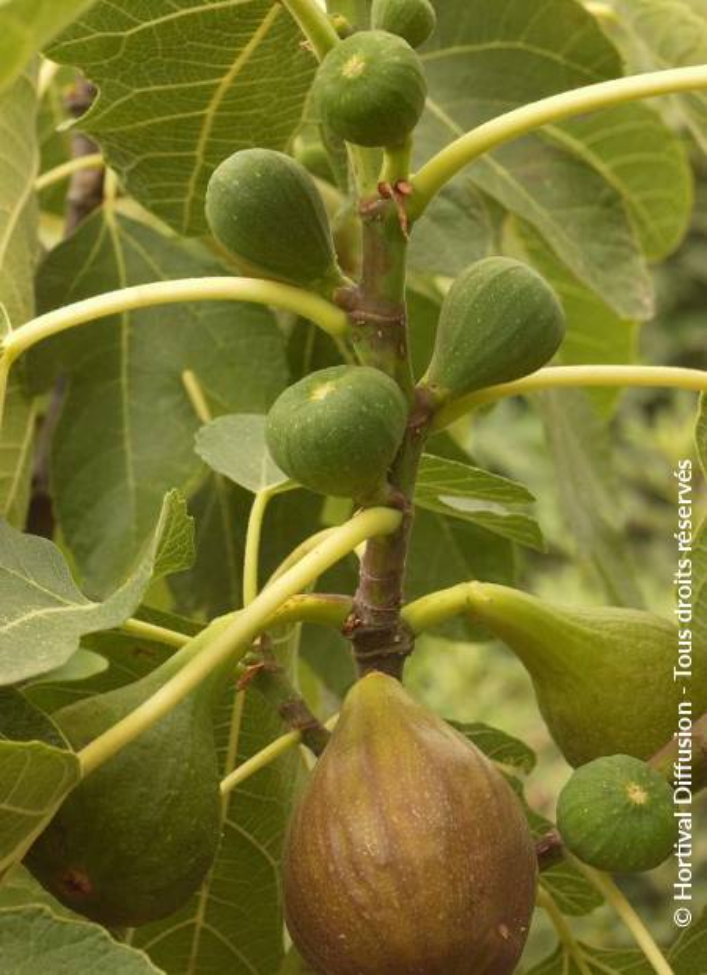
Q: Taking 310 millimetres as the threshold, is the green fig at (135,810) beyond it from the camera?
A: yes
Q: The ripe purple fig at (407,848) is how far from the camera (mm)? Roughly is fine.
A: 491
Q: Is the spot at pixel (380,667) at a shallower depth than the spot at pixel (16,156)?
A: yes
Q: Give me the range from the camera to the leaf stem at (239,631). Report lengths in mm. Roughly is fine.
A: 519
Q: Tell me the distance from the viewpoint to the spot at pixel (58,694). Report lengths in mm. Roughly is fine.
A: 590
Q: 700 millimetres: is the spot at pixel (377,738) farther than that from the camera?
A: no
Q: Say how far the green fig at (135,810) is from the leaf stem at (239,631). Report lengths in mm. Roughly is fine.
A: 44
